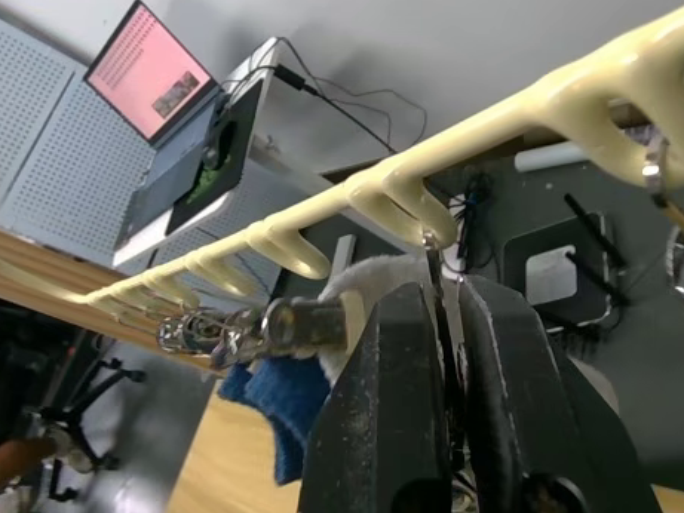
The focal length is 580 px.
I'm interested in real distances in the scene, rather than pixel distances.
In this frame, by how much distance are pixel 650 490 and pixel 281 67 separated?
3.652 ft

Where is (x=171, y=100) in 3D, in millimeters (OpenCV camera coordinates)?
(-381, -352, 1323)

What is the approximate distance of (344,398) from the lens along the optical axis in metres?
0.071

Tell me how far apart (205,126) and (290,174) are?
20.8 centimetres

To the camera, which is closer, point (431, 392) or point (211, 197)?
point (431, 392)

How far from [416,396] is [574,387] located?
19 millimetres

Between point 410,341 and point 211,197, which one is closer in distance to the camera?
point 410,341

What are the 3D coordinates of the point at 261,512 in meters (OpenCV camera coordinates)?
(-0.068, 0.220, 0.513)

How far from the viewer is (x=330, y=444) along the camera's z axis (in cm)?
6.7

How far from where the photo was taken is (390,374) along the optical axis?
0.229ft

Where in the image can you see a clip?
(441, 291)

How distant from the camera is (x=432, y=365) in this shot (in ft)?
0.235

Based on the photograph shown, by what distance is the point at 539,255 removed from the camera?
108.7cm

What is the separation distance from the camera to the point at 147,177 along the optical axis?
142.4cm

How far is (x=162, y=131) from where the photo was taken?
140.6cm

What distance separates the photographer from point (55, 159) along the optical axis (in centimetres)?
164.1

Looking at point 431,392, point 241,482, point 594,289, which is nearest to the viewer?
point 431,392

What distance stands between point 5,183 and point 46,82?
29.7 centimetres
